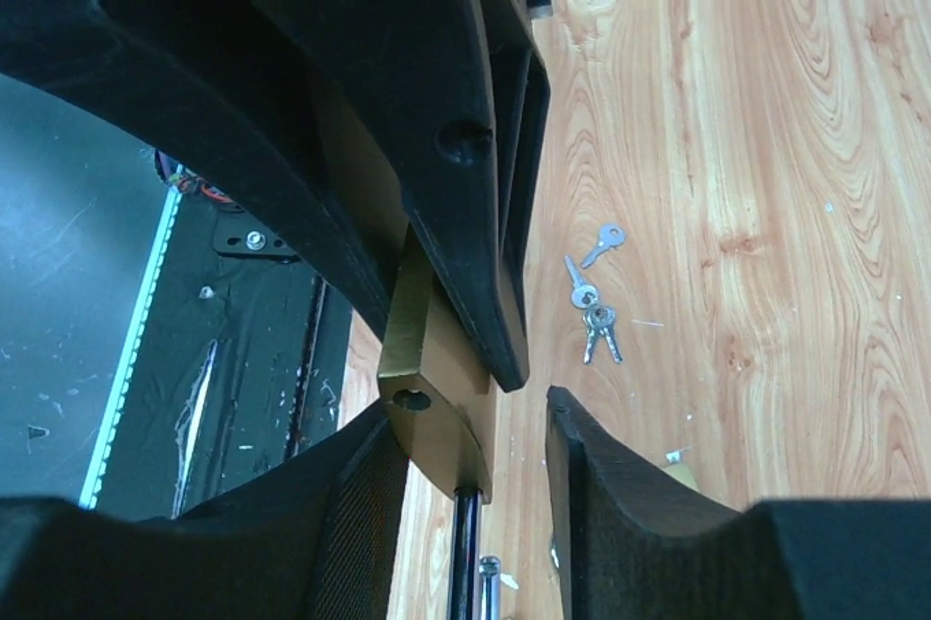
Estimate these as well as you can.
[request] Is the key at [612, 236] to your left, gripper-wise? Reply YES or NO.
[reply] NO
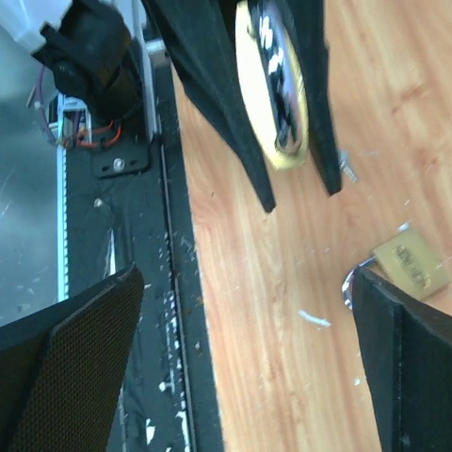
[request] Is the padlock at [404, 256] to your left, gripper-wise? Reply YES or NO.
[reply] NO
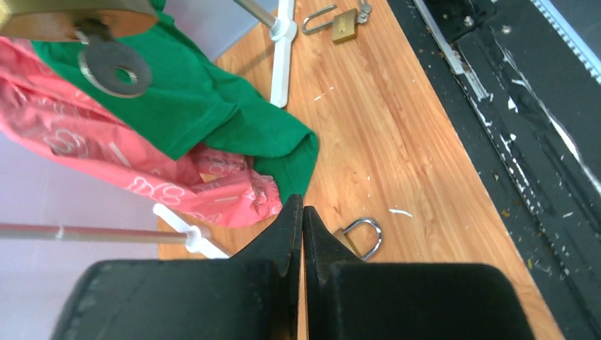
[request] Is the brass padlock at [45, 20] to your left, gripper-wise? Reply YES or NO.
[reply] YES
